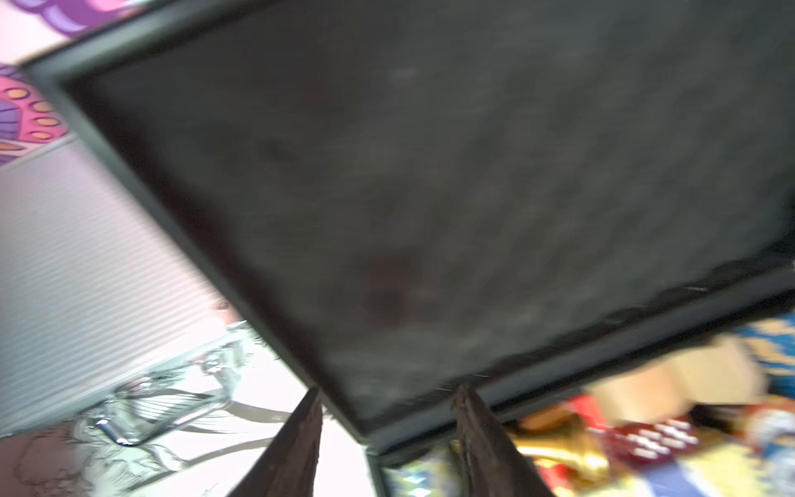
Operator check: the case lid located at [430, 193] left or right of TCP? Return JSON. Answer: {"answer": "right"}
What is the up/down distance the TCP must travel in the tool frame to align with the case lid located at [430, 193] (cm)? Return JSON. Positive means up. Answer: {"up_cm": 6}
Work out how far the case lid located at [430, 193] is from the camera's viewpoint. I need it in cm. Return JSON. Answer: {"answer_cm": 11}
